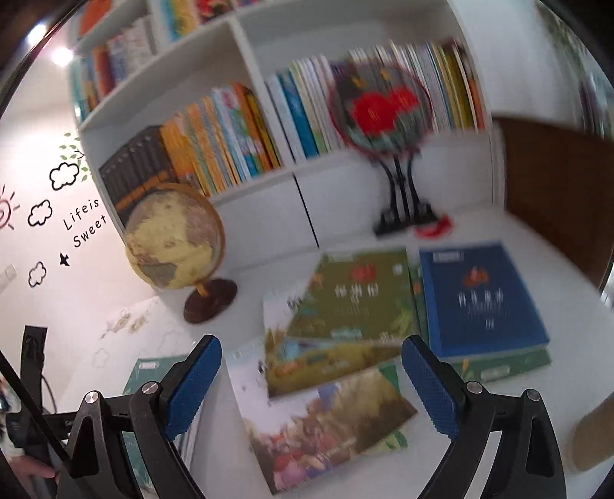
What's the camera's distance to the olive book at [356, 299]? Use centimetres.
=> ~33.3 centimetres
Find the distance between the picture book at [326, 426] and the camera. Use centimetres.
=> ~20.1 centimetres
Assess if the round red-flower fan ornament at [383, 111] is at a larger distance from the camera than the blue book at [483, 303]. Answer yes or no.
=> Yes
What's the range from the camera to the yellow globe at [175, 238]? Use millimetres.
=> ~325 millimetres
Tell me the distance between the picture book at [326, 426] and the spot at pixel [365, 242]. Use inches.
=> ~14.7 inches
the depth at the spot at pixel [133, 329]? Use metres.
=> ~0.482 metres
